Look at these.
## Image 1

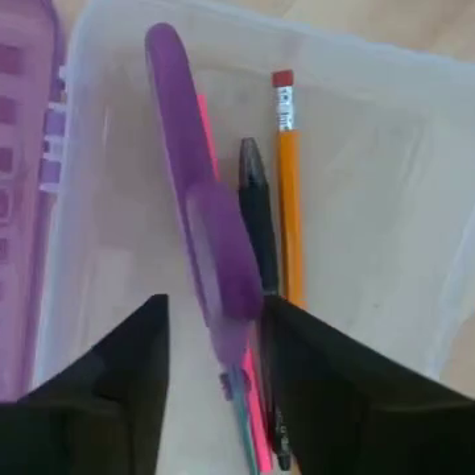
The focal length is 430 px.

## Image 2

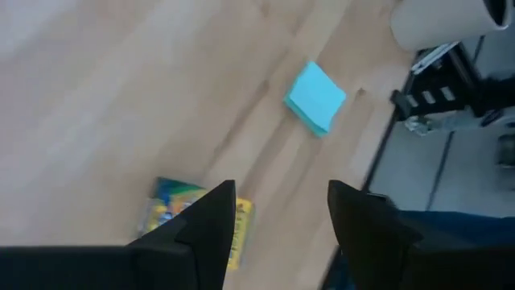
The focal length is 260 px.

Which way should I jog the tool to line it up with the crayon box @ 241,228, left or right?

Going by the photo, left.

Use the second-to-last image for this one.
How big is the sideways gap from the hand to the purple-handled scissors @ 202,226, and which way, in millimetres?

Probably 5 millimetres left.

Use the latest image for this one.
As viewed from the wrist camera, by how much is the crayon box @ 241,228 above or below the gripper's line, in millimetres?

Jog 117 millimetres down.

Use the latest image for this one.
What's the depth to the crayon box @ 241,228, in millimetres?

Depth: 272 millimetres.

